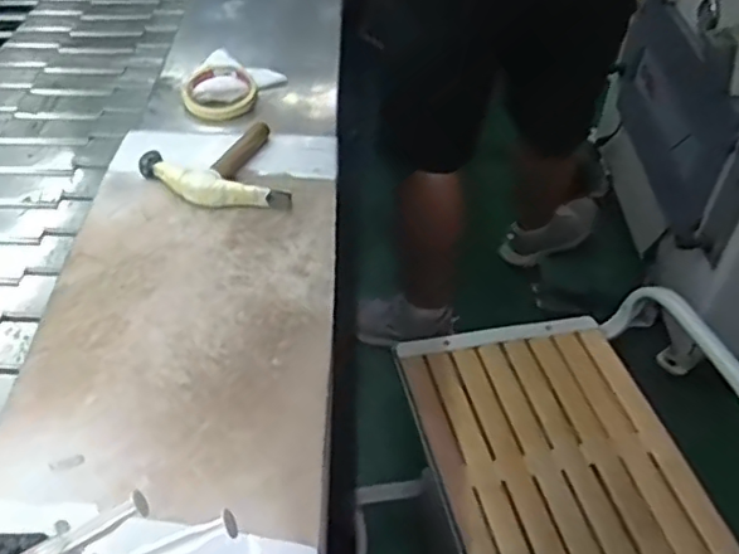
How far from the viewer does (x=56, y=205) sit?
78.8cm

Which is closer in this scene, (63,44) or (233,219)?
(233,219)

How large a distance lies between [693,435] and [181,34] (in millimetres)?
1256

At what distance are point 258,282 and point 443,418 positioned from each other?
13.69 inches

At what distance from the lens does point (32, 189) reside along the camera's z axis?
0.82 m

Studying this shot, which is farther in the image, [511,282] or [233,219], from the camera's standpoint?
[511,282]

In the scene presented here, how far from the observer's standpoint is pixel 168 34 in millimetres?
1074

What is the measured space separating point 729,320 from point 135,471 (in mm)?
1312

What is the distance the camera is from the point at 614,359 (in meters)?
0.95

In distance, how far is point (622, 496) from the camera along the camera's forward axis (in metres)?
0.81

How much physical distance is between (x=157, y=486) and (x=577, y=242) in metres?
1.49

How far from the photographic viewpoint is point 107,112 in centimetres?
94.3

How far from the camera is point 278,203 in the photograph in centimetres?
71.2

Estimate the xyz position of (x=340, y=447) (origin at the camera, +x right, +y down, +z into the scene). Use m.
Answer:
(-0.060, 0.324, 1.366)

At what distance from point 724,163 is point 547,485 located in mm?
770

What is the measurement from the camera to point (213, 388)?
21.60 inches

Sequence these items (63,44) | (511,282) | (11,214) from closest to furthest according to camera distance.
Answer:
1. (11,214)
2. (63,44)
3. (511,282)

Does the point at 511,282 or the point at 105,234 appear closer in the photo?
the point at 105,234

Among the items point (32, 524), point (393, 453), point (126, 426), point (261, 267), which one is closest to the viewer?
point (32, 524)

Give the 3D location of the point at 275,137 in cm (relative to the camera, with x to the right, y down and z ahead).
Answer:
(-11.4, -16.6, 83.0)

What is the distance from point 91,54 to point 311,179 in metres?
0.55

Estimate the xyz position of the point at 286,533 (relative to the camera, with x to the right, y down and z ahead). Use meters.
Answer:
(-0.057, 0.171, 0.477)

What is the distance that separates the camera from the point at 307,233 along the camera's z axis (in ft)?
2.30
